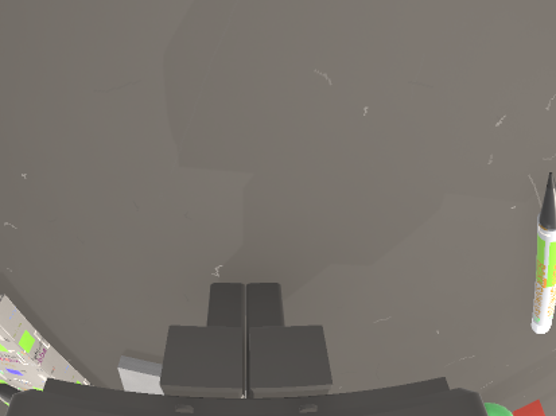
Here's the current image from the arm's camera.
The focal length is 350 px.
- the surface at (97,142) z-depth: 3.8 in
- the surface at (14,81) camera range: 3.2 in
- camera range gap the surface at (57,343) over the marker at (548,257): 2.0 in
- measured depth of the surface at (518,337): 6.9 in
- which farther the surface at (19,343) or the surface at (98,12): the surface at (19,343)
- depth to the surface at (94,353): 6.7 in
